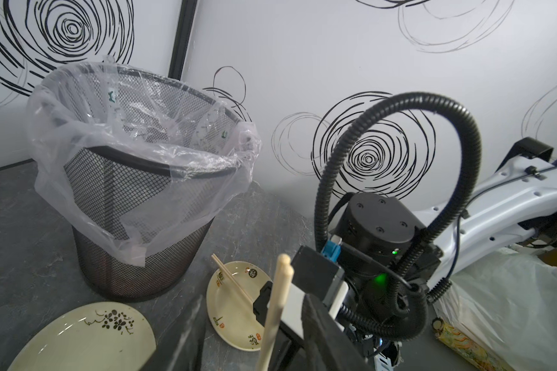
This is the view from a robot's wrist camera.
The gripper should point straight at the small cream plate at (101, 336). How far must it move in each in-plane direction? Answer in inches. Roughly is fine. Digits only. Use signs: + is right and down. (-8, +9)
What's the approach distance from the fingertips to the small cream plate at (101, 336)? Answer in inches. Roughly is fine. Digits only. 4
